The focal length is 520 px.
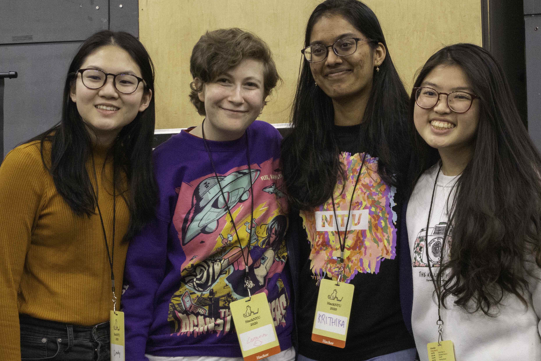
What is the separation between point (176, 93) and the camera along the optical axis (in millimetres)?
2486

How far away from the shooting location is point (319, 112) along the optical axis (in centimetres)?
168

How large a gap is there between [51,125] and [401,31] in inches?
67.4

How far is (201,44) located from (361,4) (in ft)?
1.64

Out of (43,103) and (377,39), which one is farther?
(43,103)

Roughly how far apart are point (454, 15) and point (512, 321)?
5.04 ft

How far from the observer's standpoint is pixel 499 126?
1.29 metres

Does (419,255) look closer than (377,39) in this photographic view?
Yes

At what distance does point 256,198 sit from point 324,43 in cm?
51

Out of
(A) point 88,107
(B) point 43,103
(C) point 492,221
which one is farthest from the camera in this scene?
(B) point 43,103

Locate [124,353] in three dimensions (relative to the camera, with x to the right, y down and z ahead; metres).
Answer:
(-0.39, 0.46, 1.37)

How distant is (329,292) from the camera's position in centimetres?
143

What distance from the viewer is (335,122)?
1675 mm

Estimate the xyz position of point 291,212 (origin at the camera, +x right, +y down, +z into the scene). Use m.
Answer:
(0.07, 0.10, 1.61)

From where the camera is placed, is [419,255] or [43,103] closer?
[419,255]

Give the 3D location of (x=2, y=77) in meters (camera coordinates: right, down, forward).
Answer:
(-1.33, -0.51, 2.61)

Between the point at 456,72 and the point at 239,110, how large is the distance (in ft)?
1.93

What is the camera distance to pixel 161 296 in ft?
4.88

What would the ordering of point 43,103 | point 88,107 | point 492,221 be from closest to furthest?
1. point 492,221
2. point 88,107
3. point 43,103

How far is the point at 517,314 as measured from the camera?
1209 millimetres

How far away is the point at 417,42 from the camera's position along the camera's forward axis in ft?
7.63

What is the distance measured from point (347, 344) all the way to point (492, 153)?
0.63 meters

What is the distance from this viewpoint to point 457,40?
7.60 feet
